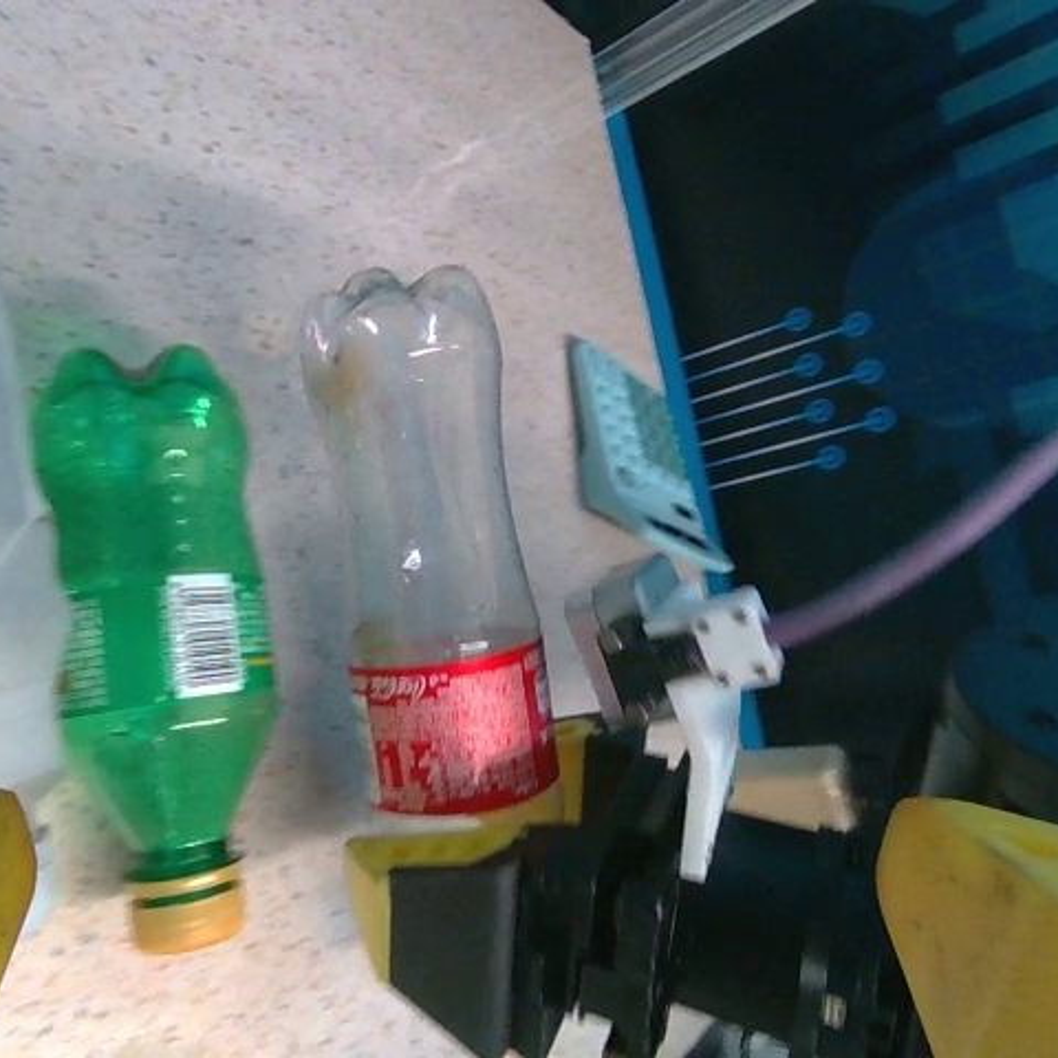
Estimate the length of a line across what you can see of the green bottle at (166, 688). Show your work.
Real size ~ 15.2 cm
Edges: (136, 374), (192, 949)
Size in the image = sqrt((192 - 136)**2 + (949 - 374)**2) = 578 px
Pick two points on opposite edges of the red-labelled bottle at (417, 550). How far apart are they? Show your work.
Real size ~ 5.1 cm
Edges: (351, 560), (517, 536)
Size in the image = sqrt((517 - 351)**2 + (560 - 536)**2) = 168 px
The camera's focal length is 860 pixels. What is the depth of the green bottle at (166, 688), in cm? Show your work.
Depth = focal length * real size / size in the image = 860 * 15.2 / 578 = 22.6 cm
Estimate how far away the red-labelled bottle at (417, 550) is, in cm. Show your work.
Depth = focal length * real size / size in the image = 860 * 5.1 / 168 = 26.1 cm
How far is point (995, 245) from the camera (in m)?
0.577
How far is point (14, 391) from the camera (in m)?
0.204
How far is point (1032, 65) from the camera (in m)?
0.563
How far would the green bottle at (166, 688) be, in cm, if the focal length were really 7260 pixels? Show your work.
Depth = focal length * real size / size in the image = 7260 * 15.2 / 578 = 190.9 cm
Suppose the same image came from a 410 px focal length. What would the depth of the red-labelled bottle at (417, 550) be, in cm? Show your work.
Depth = focal length * real size / size in the image = 410 * 5.1 / 168 = 12.4 cm
